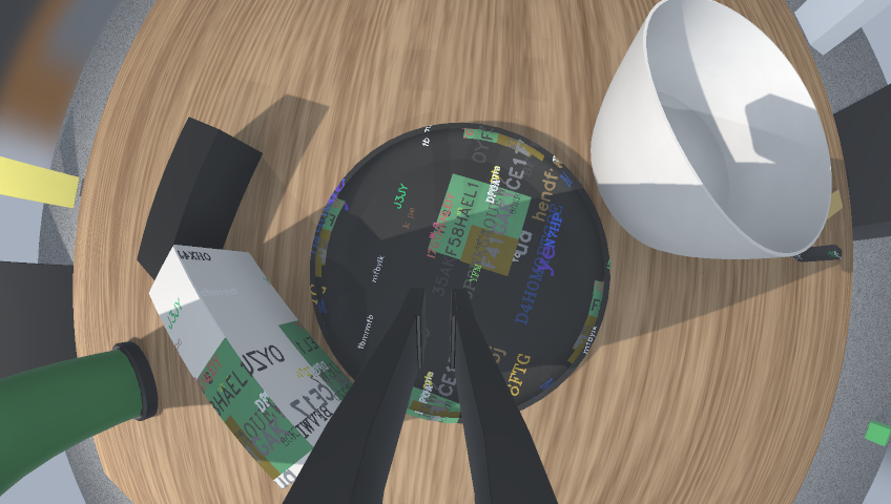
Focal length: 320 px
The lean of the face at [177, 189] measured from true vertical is 90 degrees.
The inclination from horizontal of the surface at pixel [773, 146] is 87 degrees.
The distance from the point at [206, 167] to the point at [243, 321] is 10.7 centimetres.
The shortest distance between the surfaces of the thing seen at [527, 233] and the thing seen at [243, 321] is 1.1 centimetres.
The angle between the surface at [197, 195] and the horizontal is 89 degrees.
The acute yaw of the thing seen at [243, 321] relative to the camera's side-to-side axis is 46 degrees.
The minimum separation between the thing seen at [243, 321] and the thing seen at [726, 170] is 19.1 centimetres.
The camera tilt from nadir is 7 degrees.
